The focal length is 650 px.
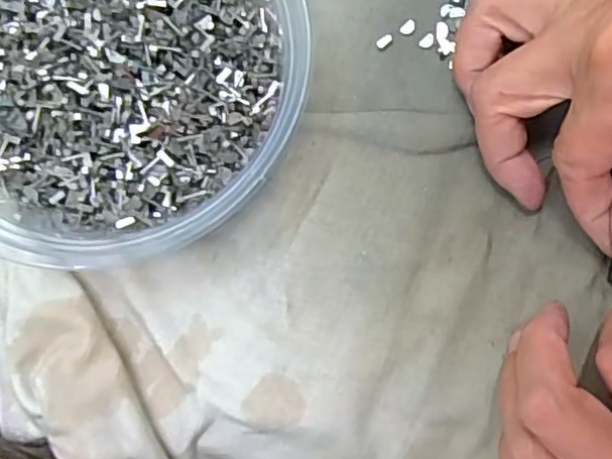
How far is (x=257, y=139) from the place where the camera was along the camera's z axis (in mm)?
223

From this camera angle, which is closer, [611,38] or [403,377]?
[611,38]

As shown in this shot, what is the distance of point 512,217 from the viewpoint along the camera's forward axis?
23.9 centimetres

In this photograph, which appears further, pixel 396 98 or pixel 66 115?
pixel 396 98

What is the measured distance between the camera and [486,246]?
9.36 inches

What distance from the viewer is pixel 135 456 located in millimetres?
234

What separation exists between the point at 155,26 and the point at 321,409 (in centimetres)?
14.5

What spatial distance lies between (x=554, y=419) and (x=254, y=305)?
0.11 m

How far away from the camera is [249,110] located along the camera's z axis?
221mm

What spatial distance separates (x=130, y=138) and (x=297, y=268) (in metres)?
0.07

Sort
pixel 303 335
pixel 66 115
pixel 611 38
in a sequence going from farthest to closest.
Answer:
1. pixel 303 335
2. pixel 66 115
3. pixel 611 38

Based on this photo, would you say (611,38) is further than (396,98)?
No

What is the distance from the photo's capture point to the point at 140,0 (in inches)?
8.72

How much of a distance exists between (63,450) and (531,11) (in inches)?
8.47

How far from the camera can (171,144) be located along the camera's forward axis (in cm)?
21.4

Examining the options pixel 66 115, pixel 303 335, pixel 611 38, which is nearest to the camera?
pixel 611 38

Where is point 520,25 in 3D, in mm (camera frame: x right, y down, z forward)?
(74, -70, 213)

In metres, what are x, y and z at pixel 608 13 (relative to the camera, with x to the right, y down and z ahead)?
(0.091, -0.065, 0.182)

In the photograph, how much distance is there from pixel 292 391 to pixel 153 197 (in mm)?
85

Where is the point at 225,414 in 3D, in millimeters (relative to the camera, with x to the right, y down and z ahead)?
(-28, 67, 243)

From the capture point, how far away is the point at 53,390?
0.23 metres

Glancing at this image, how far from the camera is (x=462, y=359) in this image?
0.23 metres

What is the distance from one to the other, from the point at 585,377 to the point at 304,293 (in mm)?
107
